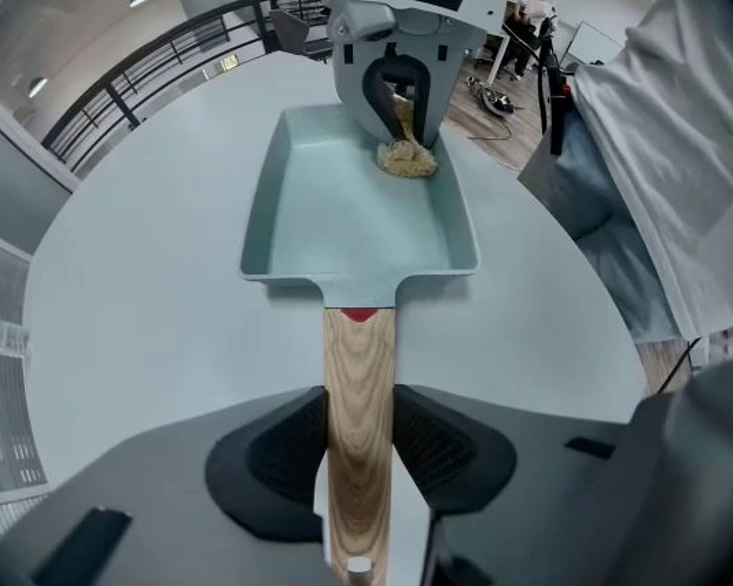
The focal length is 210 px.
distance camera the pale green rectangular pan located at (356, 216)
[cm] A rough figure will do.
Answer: Maybe 16 cm.
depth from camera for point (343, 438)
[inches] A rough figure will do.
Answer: It's roughly 4 in from the lens.
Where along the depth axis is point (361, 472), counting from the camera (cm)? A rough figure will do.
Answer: It's about 10 cm away.
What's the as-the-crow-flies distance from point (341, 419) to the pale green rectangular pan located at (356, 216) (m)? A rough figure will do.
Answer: Just about 0.15 m.
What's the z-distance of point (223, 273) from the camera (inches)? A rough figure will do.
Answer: The depth is 6 in.
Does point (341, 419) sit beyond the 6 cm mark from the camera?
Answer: Yes
